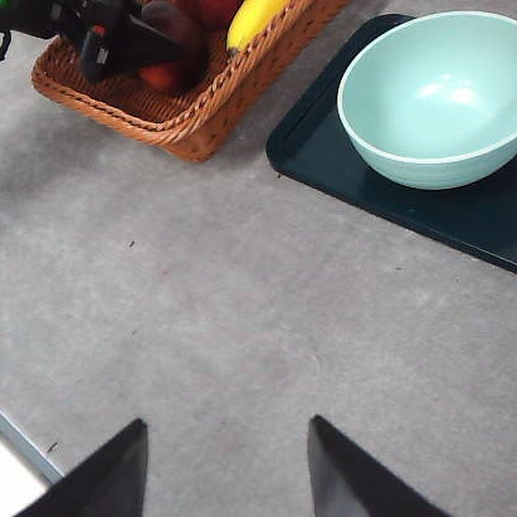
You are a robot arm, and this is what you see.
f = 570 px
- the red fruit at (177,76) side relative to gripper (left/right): left
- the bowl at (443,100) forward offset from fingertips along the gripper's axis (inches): 12
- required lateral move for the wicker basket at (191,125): left
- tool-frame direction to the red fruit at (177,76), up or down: up
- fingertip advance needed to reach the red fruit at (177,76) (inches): 16
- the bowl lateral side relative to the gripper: right
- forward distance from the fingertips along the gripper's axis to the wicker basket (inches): 12
